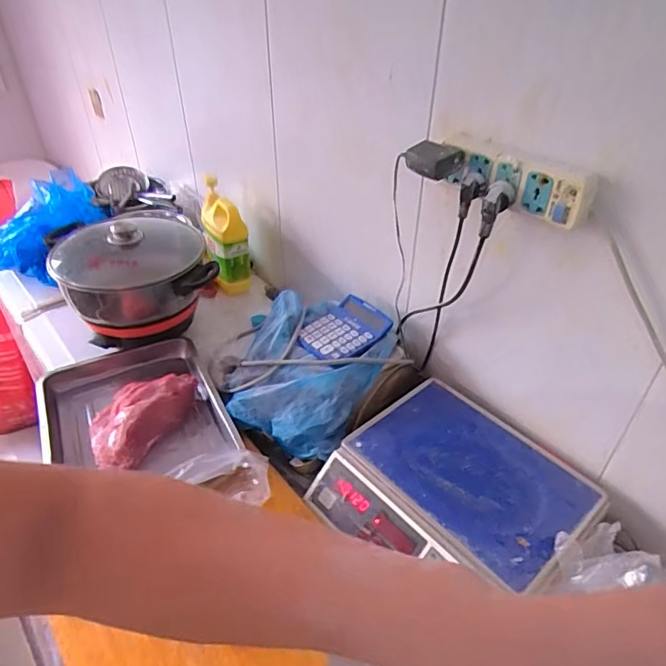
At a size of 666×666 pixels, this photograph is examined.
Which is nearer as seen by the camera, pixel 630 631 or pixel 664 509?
pixel 630 631

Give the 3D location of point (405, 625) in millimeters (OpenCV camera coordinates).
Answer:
(35, 138, 239)

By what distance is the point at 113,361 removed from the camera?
39.14 inches

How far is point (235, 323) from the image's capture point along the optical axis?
1.167 m

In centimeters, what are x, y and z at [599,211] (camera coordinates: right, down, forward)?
(31.5, -14.4, 59.8)

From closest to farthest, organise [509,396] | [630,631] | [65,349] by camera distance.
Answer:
[630,631], [509,396], [65,349]

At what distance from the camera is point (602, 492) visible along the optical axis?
0.718 metres

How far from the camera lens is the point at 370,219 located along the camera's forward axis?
1.377m

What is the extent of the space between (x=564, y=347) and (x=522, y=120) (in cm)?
32.2

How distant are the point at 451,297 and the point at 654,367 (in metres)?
0.290

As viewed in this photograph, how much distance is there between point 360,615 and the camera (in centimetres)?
24.4

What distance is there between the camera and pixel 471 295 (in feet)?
2.674

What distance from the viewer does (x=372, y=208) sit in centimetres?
135.1

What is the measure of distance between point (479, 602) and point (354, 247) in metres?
1.239

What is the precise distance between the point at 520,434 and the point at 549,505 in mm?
146

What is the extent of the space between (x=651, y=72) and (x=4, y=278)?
134.8 centimetres

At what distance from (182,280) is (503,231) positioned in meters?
0.593

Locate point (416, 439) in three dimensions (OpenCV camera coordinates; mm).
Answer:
(131, 167, 792)

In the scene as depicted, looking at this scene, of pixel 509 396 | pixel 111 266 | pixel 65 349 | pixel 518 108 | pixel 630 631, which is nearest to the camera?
pixel 630 631

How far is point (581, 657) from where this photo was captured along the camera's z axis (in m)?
0.214

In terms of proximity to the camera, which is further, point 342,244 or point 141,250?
point 342,244

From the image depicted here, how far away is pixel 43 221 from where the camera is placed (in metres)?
1.241

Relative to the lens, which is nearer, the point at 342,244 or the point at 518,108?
the point at 518,108
